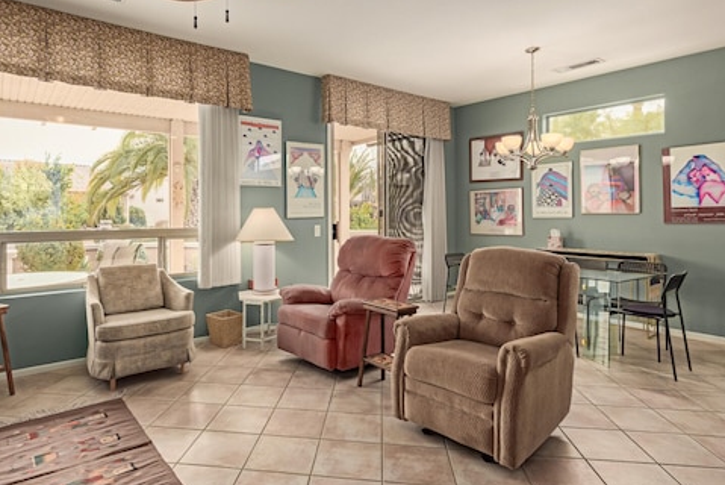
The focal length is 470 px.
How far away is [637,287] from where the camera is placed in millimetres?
4797

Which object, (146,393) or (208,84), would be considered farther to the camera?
(208,84)

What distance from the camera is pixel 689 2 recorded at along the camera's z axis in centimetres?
361

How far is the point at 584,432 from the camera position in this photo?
289 cm

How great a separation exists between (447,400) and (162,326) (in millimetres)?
2105

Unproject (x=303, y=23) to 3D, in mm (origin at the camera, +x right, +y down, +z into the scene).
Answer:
(-488, -1788, 3662)

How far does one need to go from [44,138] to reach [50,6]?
123cm

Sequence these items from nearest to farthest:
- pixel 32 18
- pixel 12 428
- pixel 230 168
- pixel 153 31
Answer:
1. pixel 12 428
2. pixel 32 18
3. pixel 153 31
4. pixel 230 168

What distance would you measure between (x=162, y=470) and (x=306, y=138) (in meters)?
3.63

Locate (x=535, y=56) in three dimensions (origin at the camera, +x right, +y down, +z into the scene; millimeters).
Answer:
(1695, -1857, 4731)

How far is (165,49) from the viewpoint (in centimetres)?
382

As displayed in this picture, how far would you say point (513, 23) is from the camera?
3.87m

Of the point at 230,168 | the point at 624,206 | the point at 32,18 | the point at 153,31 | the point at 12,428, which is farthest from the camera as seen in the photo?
the point at 624,206

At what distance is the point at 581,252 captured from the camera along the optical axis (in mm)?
5437

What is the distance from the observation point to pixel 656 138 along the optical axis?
513 cm

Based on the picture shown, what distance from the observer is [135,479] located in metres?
2.18

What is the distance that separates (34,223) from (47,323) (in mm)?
844

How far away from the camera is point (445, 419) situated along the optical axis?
2.58 meters

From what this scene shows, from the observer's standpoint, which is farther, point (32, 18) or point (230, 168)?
point (230, 168)

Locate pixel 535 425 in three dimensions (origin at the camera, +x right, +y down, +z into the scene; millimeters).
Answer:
(838, 894, 2479)

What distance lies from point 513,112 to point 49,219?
5495 mm

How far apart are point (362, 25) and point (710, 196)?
373 cm

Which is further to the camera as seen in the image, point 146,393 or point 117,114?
point 117,114
